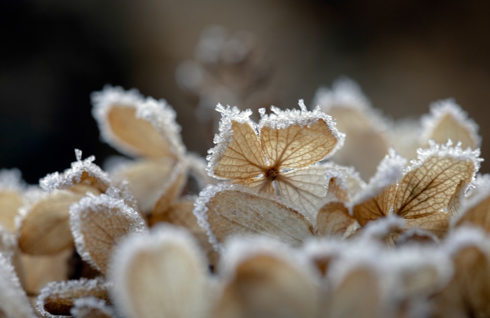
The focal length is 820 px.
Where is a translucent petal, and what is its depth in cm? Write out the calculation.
Pixel: (247, 216)
Edge pixels: (195, 205), (312, 228)
Span in the image = sqrt((312 - 195)^2 + (228 - 205)^2) = 119 px
Physical span ≈ 1.8 cm
Distance from the camera = focal length * physical span / span in the image = 820 * 1.8 / 119 = 12.4 cm
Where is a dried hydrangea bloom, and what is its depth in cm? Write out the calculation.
Pixel: (277, 153)
Edge pixels: (214, 141), (331, 153)
Span in the image = sqrt((331 - 214)^2 + (153 - 141)^2) = 118 px
Physical span ≈ 1.9 cm
Distance from the camera = focal length * physical span / span in the image = 820 * 1.9 / 118 = 13.2 cm
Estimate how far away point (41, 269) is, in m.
0.15
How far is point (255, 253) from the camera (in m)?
0.10
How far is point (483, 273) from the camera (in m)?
0.11
